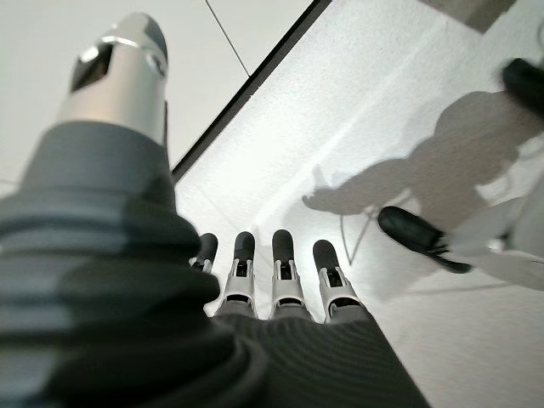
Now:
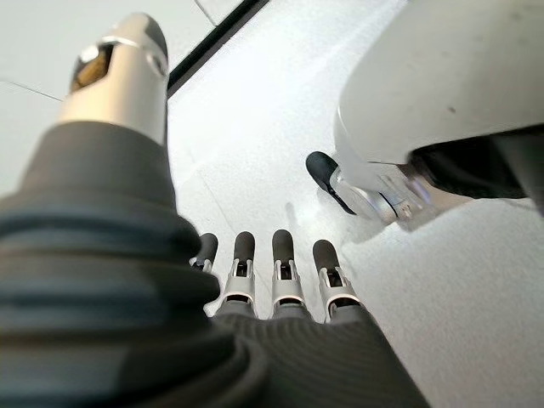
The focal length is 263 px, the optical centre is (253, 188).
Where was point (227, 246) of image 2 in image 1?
hidden
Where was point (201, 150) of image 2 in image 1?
[248, 216]
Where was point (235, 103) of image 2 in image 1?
[280, 154]
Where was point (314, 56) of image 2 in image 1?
[366, 90]
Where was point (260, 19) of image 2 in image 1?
[291, 61]
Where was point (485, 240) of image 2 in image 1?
out of view
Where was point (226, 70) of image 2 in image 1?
[261, 120]
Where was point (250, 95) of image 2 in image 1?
[297, 143]
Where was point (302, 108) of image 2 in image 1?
[366, 147]
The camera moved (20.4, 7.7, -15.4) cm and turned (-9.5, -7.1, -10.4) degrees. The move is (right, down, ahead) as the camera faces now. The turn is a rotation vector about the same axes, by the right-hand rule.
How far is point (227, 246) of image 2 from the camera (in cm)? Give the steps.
Match in image 1: hidden, so can't triangulate
Estimated depth: about 71.0 cm
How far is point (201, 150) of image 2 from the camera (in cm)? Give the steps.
Match in image 1: (248, 216)
Lens distortion: small
Without the rotation = (248, 216) rotated by (9.5, 7.1, 10.4) degrees = (280, 174)
Shift in x = 280 - 201 = 79 px
Pixels from centre = 280 - 253 = 27 px
Depth = (focal length * move right - pixels from centre * move ahead) / shift = (263 * 20.4 - 27 * (-15.4)) / 79 = (5365.2 - (-415.8)) / 79 = 5781 / 79 = 73.2 cm
